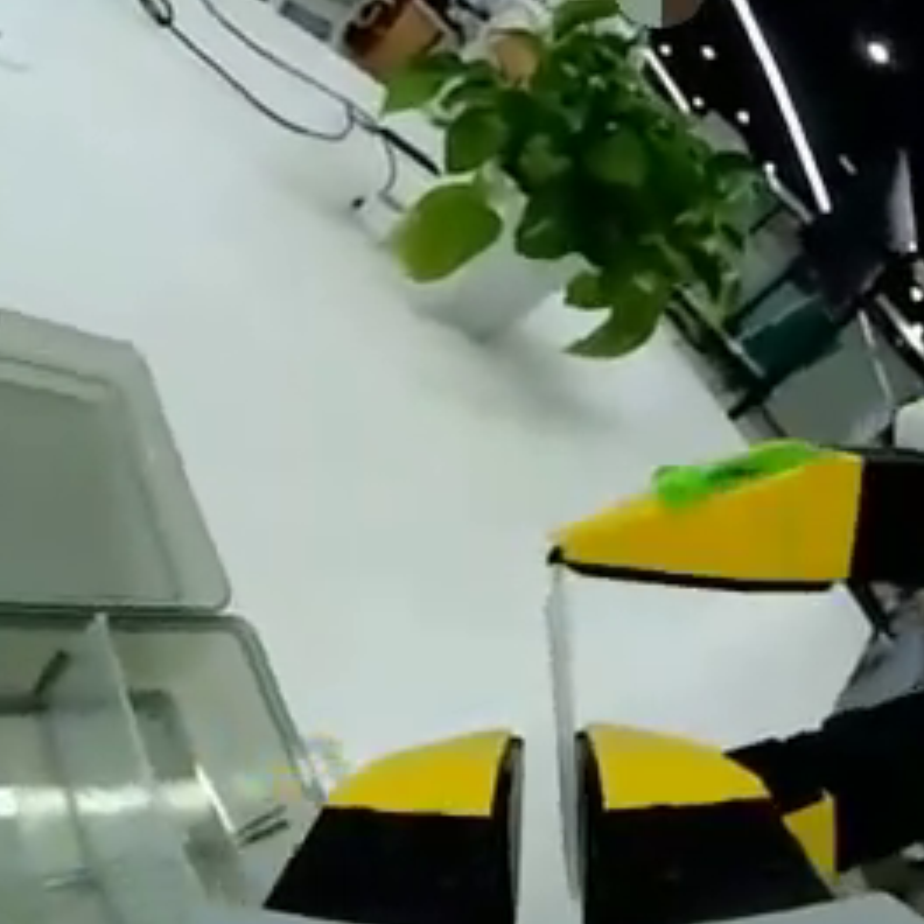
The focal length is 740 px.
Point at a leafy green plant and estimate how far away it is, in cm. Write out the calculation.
Location: (607, 180)
Edge pixels: (401, 254), (699, 139)
Span in the image = √((699 − 401)² + (254 − 139)²) = 319 px
Physical span ≈ 26.8 cm
Depth = focal length × physical span / span in the image = 740 × 26.8 / 319 = 62.2 cm
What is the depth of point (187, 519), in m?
0.220
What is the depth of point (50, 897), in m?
0.125
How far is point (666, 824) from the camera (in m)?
0.076
